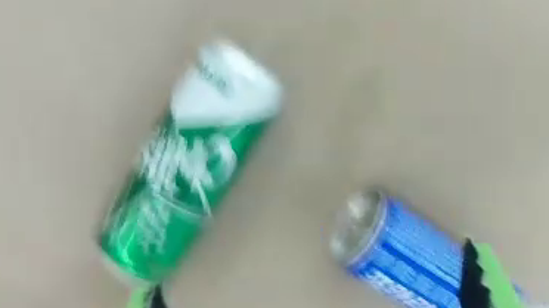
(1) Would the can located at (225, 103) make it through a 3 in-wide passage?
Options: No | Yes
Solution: Yes
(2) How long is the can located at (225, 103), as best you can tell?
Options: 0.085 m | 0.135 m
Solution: 0.135 m
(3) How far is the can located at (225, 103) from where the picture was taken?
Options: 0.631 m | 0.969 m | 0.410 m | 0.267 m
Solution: 0.267 m
